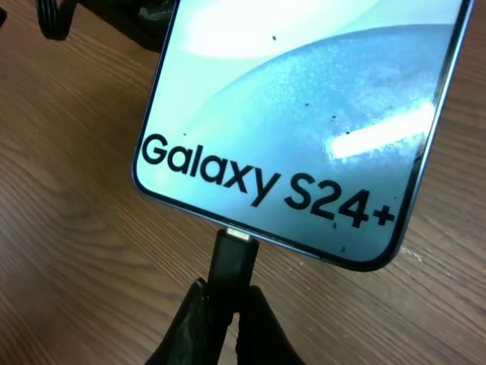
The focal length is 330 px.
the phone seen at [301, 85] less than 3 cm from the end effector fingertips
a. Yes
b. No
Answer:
b
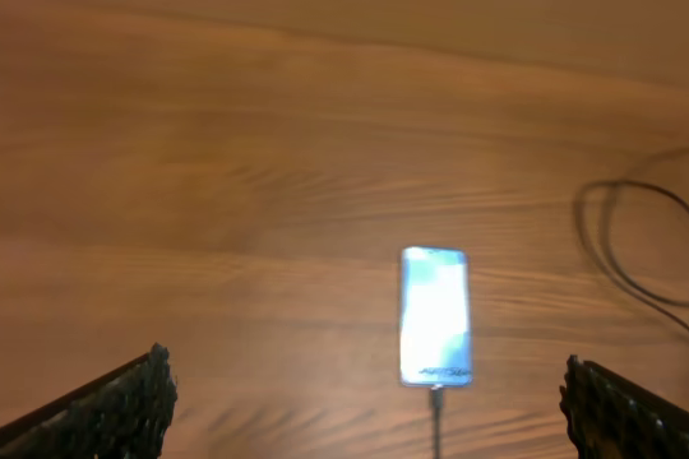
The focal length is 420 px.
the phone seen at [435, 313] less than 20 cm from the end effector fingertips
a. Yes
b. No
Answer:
b
